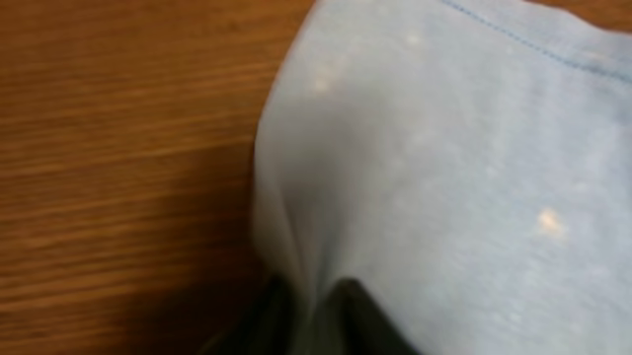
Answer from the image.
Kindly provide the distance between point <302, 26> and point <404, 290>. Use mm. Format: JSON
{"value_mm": 95}
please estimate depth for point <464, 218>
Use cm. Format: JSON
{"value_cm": 10.3}
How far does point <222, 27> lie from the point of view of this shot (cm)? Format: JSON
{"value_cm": 11.3}
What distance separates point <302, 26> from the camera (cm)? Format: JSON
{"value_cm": 11.3}
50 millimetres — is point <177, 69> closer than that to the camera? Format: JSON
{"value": false}
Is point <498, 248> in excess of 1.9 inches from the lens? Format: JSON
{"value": true}
